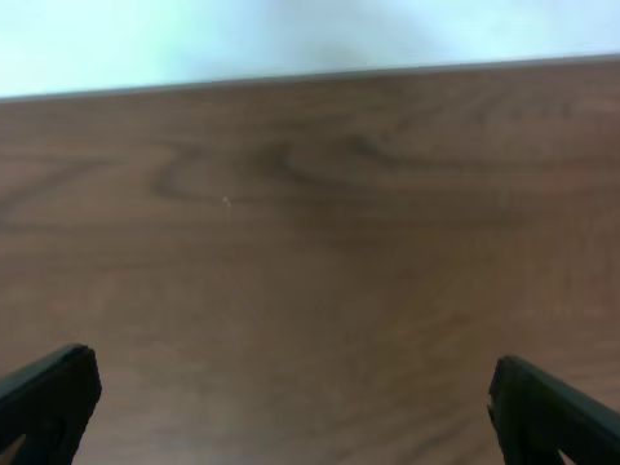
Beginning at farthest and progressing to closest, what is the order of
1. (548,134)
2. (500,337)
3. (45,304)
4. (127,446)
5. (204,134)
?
(548,134) > (204,134) > (500,337) > (45,304) > (127,446)

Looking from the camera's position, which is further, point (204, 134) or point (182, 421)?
point (204, 134)

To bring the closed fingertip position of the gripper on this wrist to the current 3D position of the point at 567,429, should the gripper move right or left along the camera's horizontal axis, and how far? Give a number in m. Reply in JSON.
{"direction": "right", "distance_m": 0.047}

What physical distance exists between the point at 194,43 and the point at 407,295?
0.253 meters

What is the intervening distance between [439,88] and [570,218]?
0.529 ft

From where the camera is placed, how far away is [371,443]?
0.296 m

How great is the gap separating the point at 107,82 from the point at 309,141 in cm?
17.5

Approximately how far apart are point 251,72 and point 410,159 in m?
0.157

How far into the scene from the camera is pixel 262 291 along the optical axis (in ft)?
1.048

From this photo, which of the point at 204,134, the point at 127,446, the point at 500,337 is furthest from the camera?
the point at 204,134

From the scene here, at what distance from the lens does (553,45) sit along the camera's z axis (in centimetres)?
39.6

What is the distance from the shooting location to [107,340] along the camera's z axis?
0.297m

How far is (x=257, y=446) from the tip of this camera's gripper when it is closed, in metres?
0.225

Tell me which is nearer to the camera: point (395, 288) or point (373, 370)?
point (373, 370)

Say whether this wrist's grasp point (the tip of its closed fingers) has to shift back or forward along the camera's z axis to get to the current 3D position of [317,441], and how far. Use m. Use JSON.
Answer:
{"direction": "forward", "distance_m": 0.198}

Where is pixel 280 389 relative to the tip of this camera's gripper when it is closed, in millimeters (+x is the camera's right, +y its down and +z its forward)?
(-16, 78, 205)

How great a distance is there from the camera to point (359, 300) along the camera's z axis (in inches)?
12.81

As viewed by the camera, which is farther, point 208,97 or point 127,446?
point 208,97

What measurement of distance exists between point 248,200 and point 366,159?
0.107 m

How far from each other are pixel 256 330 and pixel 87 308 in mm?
126

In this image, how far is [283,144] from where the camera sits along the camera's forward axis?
14.12 inches

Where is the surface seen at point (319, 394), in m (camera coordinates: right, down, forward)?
(0.007, 0.116, 0.302)

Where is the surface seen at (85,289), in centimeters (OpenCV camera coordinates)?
(-16.8, 4.3, 30.6)

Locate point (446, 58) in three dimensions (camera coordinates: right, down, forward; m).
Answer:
(0.125, -0.160, 0.388)

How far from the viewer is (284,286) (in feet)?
1.059

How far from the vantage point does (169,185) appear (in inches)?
13.27

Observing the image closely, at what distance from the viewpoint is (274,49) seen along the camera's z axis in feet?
1.108
